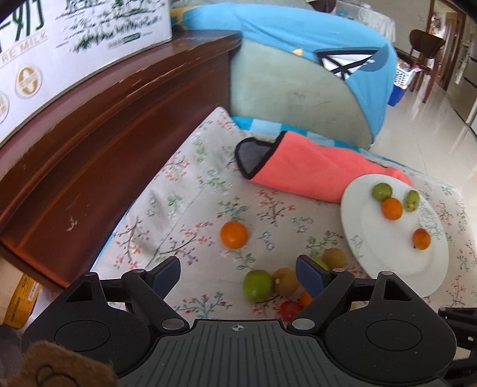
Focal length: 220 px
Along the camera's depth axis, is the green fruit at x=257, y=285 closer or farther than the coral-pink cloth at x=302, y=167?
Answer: closer
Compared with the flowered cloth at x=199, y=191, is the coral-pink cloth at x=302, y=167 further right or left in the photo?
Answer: right
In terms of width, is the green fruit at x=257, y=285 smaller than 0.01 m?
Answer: no
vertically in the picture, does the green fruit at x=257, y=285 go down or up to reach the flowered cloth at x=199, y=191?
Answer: up
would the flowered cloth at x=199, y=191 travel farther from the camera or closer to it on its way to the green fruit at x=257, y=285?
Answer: closer
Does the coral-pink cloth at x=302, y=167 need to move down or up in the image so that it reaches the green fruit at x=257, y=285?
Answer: down
